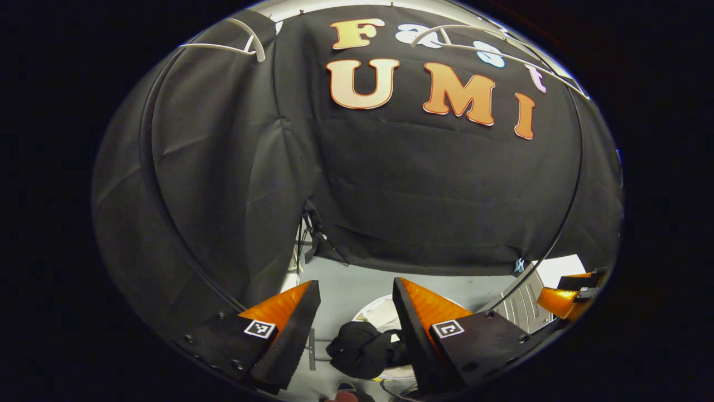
Of the two, point 239,104 and point 336,194, which is closest to the camera?
Answer:
point 239,104
From point 382,80, how far is point 336,194 in cm?
Answer:
70.7
Give me the range from the camera to point 433,137. In cm, please.
Answer:
65.6
the depth at point 345,247 in cm?
Answer:
119.9
If I drew a straight line from point 433,137 to point 239,104, how long would it be in cm?
Answer:
82.5
Give me the direct distance from point 269,234 to point 459,227. In cm, please.
Answer:
100.3
Is point 382,80 nearer to the camera than point 269,234, or the other way round?
Answer:
point 382,80
Find the distance between point 459,227 and the camera. In cm, please.
Answer:
87.0
